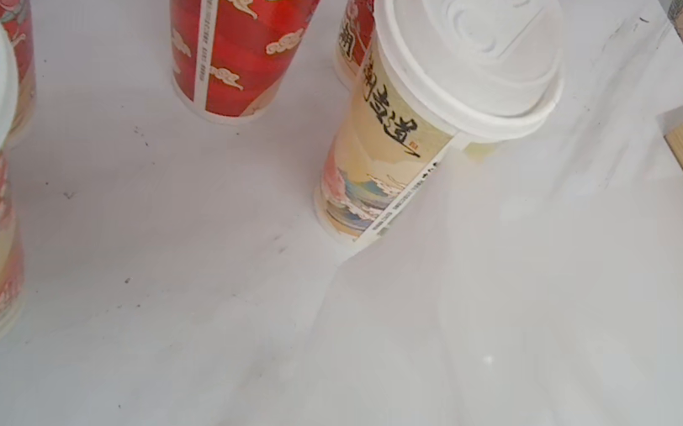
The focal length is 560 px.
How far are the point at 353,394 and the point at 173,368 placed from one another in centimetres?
9.4

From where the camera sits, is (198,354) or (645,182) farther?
(645,182)

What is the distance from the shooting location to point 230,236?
1.159 ft

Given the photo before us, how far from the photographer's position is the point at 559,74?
0.234 meters

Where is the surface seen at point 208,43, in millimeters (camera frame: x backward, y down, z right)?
(-314, -80, -62)

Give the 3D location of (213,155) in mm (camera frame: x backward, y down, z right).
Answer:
(-370, -32, -70)

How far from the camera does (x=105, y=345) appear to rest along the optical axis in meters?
0.315

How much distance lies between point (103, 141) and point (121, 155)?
0.43 inches

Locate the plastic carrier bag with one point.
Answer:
(563, 347)

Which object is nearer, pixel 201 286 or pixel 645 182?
pixel 201 286

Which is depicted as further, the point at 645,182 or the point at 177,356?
the point at 645,182

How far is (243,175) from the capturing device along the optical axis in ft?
1.214

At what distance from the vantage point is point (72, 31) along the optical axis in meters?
0.377

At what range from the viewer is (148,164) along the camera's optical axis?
358 mm

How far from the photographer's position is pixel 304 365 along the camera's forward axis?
1.092 feet

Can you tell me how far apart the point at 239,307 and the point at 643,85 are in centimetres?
44.3

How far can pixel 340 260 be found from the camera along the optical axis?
36.4 cm

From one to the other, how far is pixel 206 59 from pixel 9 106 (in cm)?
15.7
